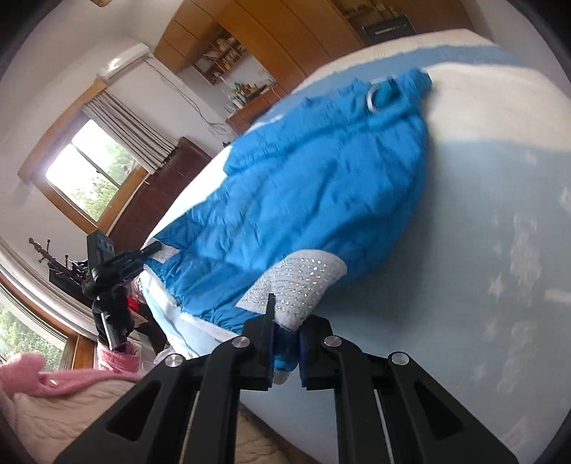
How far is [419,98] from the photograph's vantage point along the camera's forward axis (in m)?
0.255

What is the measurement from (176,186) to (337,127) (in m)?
2.555

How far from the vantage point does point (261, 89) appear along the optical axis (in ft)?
8.358

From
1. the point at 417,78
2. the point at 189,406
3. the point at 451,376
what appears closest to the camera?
the point at 189,406

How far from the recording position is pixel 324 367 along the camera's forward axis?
0.069 metres

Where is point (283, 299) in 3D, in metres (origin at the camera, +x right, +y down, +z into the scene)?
(-0.001, 0.028, 0.107)

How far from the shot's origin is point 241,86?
8.989ft

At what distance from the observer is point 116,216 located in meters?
1.949

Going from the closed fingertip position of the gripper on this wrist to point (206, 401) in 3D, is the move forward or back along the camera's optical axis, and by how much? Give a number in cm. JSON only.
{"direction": "back", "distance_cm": 8.1}

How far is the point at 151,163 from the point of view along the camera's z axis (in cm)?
211.3

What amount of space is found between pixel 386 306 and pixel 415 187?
10.8cm

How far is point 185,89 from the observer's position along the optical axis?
2.350 meters

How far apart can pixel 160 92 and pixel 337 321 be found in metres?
3.347

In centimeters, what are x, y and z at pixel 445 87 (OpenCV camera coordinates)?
(27.1, -26.4, 22.9)

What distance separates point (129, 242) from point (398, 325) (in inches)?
104.18

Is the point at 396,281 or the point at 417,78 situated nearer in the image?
the point at 396,281

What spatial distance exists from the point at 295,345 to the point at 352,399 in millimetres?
47

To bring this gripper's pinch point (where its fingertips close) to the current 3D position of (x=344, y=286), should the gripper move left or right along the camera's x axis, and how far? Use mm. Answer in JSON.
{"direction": "right", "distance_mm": 47}

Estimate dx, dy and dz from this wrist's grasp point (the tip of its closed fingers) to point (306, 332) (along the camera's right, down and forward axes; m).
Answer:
(0.008, 0.002, -0.041)

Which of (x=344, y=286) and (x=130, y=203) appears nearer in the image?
(x=344, y=286)

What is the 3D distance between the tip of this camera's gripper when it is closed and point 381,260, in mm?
84

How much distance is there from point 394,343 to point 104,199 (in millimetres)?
2945

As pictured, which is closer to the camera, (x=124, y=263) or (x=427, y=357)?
(x=427, y=357)

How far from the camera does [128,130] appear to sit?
184.5 centimetres

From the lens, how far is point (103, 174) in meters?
1.876

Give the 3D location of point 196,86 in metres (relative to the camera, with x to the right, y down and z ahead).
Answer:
(-1.321, -2.304, 2.460)

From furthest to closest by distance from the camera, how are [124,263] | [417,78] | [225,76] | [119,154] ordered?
[225,76], [119,154], [124,263], [417,78]
